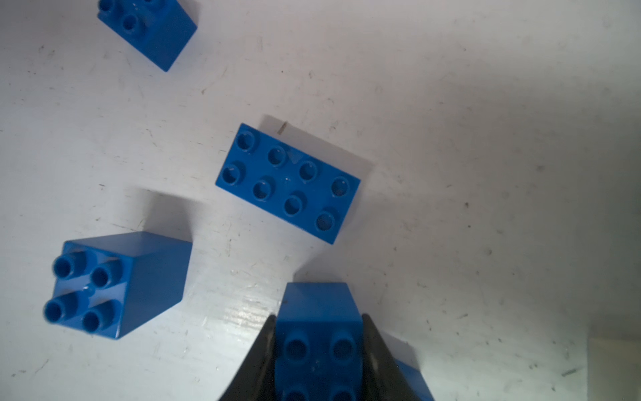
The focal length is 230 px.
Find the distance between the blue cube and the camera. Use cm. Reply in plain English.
About 9.4 cm.
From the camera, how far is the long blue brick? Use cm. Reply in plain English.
It's roughly 10.6 cm from the lens.
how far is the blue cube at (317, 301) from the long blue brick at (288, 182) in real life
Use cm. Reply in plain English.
Around 5.1 cm.
